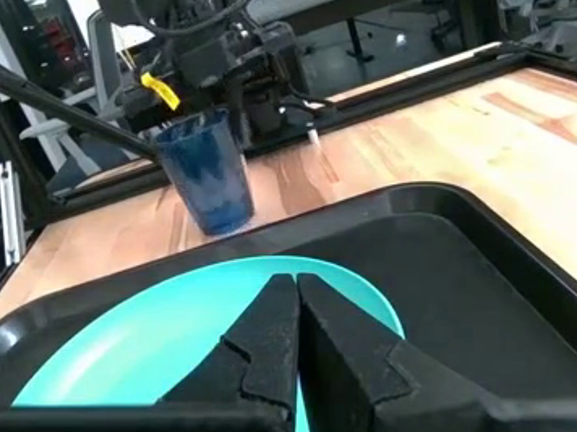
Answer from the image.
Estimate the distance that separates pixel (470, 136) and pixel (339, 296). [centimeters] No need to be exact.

54 cm.

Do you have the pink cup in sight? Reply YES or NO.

NO.

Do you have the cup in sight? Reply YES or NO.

YES.

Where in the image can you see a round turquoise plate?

(127, 342)

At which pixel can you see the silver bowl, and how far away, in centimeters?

Not in the image.

